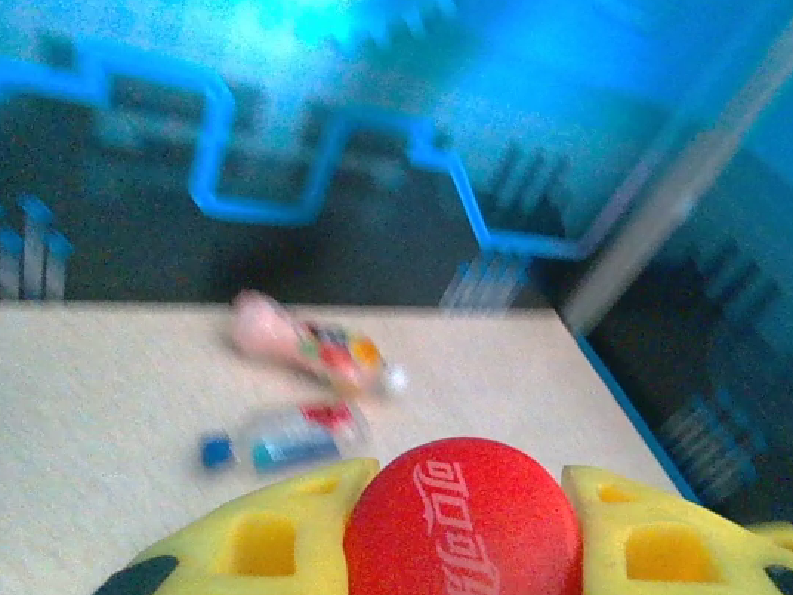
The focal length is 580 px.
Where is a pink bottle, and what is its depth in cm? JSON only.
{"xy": [343, 358], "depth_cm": 65.6}
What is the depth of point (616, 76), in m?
0.708
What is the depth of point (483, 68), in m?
0.624
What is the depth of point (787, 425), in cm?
76.5
